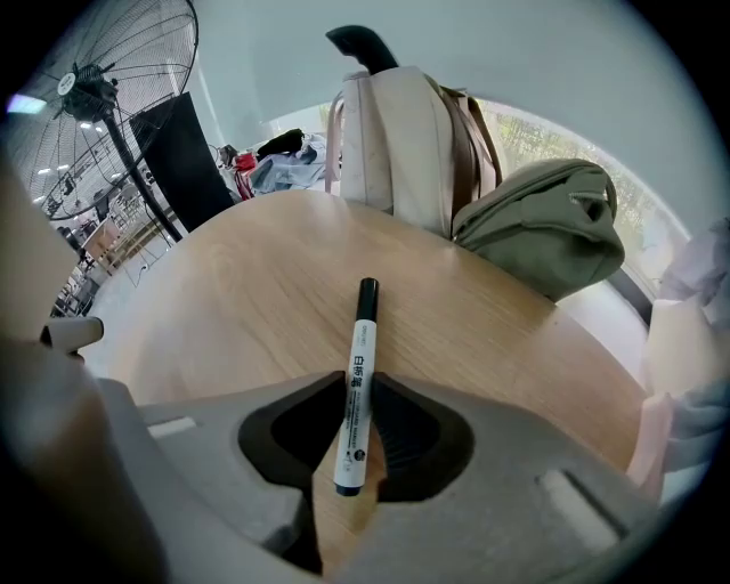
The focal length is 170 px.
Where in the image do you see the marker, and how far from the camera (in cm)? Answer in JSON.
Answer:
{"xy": [355, 376], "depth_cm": 10.4}

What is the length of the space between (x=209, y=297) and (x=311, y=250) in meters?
0.137

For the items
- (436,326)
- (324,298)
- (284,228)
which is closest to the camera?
(436,326)

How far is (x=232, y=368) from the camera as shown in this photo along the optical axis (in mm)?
115

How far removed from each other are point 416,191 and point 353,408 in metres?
0.240

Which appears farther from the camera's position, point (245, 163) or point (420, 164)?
point (245, 163)

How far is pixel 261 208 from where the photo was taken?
0.289m

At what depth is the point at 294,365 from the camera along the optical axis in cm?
11.6

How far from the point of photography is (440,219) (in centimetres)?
20.7

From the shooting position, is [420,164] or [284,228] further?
[284,228]

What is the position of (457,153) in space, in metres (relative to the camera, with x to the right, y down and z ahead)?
(0.115, -0.158, 0.154)

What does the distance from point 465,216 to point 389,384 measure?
18.8cm

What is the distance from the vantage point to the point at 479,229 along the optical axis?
155 mm

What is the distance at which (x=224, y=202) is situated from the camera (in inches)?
39.09

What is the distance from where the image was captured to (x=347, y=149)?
0.217 metres

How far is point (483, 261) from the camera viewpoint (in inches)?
6.35

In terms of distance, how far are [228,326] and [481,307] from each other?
0.763 feet

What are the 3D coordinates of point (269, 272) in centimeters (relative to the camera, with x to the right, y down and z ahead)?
(-10.0, -1.8, 17.8)
